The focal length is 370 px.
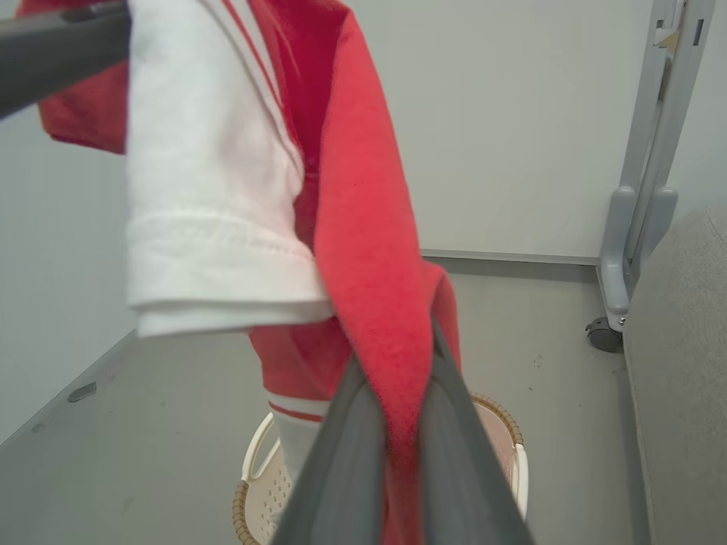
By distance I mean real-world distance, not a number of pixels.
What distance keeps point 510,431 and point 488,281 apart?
0.497m

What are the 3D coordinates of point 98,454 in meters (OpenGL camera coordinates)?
(-0.478, -0.329, -0.683)

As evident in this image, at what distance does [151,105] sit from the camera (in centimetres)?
8.8

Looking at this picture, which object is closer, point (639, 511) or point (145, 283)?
point (145, 283)

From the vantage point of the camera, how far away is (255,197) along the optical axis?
0.306 feet

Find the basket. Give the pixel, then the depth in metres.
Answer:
(514,449), 0.391 metres

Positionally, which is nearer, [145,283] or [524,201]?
[145,283]

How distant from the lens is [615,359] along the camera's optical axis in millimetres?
619

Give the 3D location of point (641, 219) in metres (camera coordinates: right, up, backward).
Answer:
(0.525, 0.100, -0.661)

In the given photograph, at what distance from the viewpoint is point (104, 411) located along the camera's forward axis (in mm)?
768

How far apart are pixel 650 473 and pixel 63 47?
1.732ft

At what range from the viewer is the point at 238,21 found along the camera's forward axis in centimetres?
10.1

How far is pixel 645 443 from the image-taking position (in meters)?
0.380

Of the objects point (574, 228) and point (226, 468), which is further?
point (574, 228)

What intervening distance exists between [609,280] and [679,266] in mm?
327

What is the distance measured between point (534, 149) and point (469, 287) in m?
0.331

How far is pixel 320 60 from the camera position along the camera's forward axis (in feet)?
0.398

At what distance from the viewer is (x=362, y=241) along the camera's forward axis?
8.9 centimetres
